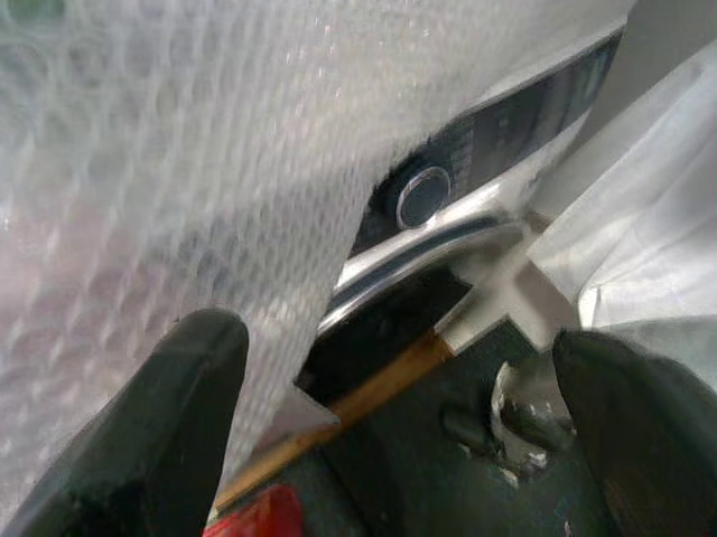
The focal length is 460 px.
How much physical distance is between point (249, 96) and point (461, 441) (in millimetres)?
816

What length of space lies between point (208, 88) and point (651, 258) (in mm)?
552

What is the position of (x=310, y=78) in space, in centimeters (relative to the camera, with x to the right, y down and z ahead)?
(-1.7, -6.4, 15.1)

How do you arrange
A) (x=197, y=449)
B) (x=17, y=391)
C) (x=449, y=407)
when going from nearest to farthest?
1. (x=197, y=449)
2. (x=17, y=391)
3. (x=449, y=407)

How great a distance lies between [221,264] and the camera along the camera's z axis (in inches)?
5.63

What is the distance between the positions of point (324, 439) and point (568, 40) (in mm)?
707

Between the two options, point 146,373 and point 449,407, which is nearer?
point 146,373

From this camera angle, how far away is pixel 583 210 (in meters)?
0.558

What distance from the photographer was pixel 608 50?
1.496 ft

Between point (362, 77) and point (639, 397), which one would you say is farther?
point (362, 77)

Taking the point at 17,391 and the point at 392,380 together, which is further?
the point at 392,380

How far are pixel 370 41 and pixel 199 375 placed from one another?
0.143 m

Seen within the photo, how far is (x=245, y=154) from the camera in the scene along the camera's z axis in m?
0.134

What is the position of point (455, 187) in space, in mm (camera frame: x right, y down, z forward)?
(83, -73, 398)

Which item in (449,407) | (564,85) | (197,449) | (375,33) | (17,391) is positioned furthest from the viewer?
(449,407)

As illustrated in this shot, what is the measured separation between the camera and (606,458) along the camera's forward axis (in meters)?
0.085

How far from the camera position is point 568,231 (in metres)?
0.586

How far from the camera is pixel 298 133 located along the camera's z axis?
0.156 metres

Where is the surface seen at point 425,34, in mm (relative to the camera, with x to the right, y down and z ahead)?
(27, -100, 191)

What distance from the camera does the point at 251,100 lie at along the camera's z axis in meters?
0.128

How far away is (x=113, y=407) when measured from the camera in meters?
0.066

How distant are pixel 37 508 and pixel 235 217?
9.6 cm

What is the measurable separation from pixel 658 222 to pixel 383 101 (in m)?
0.453
